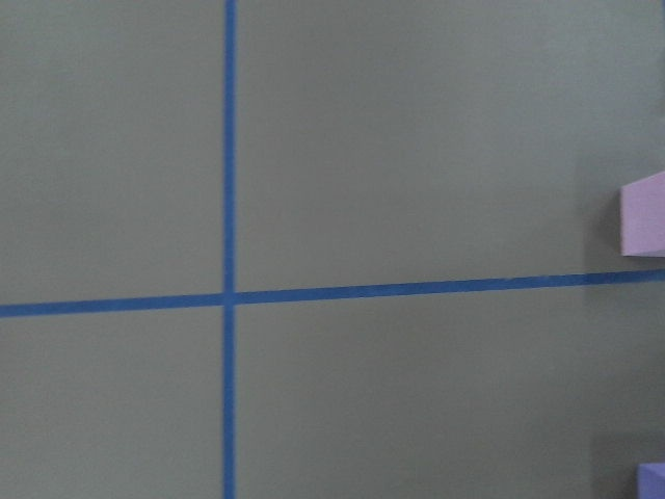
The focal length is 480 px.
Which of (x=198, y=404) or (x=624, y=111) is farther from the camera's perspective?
(x=624, y=111)

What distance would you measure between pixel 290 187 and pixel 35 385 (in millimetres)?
240

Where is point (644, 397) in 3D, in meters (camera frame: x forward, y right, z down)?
(0.389, 0.253, 0.118)

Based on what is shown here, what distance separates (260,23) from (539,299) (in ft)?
1.03

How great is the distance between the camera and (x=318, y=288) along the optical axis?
0.38 metres

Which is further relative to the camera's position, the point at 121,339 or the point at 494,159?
the point at 494,159

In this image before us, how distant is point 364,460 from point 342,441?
0.02m

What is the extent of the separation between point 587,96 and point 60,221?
1.425 feet

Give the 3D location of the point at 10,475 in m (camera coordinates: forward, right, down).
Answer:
(0.352, -0.236, 0.165)

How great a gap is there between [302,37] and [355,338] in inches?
9.57

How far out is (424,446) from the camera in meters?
0.37

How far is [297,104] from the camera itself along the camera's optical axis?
38.4 cm

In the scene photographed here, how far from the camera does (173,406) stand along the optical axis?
0.36m

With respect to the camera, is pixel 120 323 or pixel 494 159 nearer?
pixel 120 323

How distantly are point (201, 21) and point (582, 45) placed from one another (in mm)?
316

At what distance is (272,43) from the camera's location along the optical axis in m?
0.39

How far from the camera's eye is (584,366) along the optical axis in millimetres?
388

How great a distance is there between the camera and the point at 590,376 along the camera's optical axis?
38.7 centimetres

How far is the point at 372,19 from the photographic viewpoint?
0.39 m

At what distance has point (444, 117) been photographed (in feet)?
1.29

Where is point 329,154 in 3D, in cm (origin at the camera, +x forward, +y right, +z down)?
(38.5, -0.2, -7.8)
